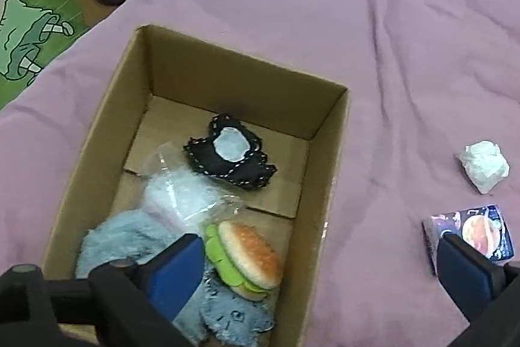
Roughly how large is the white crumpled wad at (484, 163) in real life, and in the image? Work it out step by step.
Real span ≈ 4.6 cm
Opposite edges: (473, 143), (496, 185)
Apparent span = sqrt((496 - 473)^2 + (185 - 143)^2) = 48 px
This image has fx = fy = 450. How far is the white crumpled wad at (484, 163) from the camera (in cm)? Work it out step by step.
Depth = focal length * real span / apparent span = 450 * 4.6 / 48 = 43.1 cm
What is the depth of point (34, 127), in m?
0.304
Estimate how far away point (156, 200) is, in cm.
28.0
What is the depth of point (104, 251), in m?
0.246
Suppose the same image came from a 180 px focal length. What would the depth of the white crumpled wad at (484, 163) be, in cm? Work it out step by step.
Depth = focal length * real span / apparent span = 180 * 4.6 / 48 = 17.2 cm
